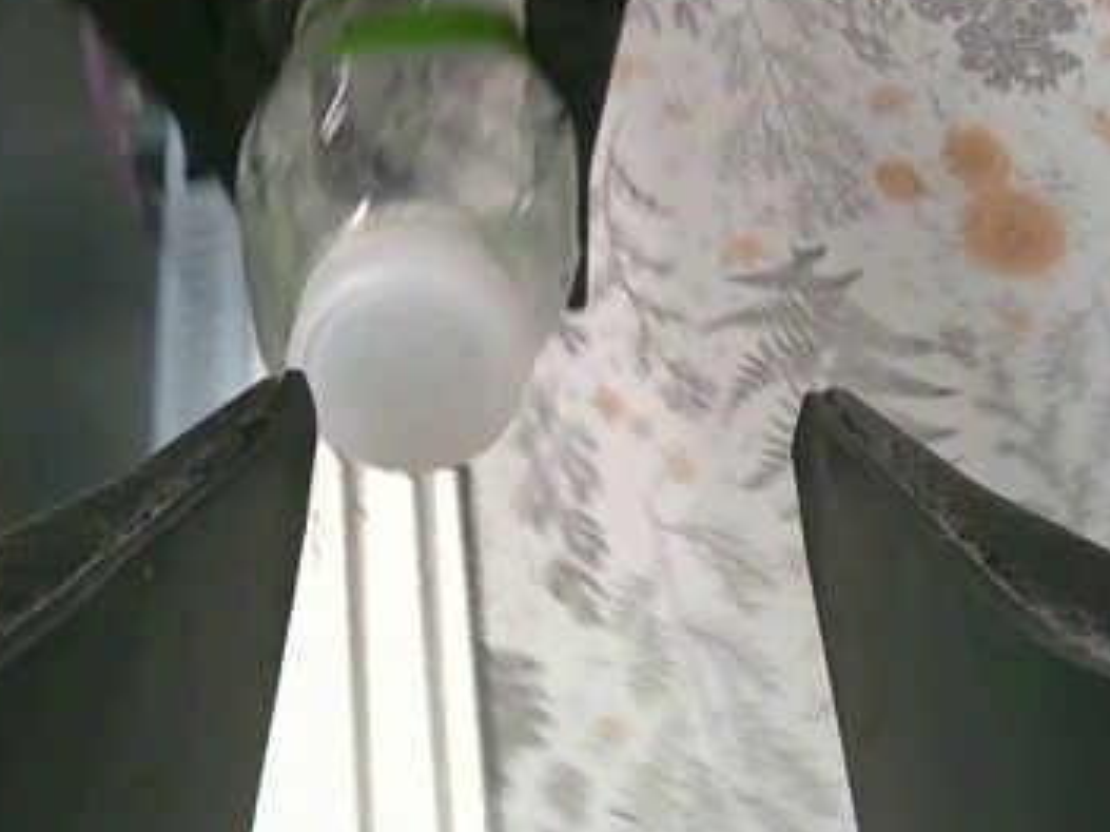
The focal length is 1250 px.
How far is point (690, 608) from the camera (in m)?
0.494
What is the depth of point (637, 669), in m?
0.485
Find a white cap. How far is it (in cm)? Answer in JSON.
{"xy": [415, 333], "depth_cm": 16.3}
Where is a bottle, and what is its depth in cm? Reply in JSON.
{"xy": [409, 175], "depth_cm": 19.1}
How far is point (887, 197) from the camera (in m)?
0.575
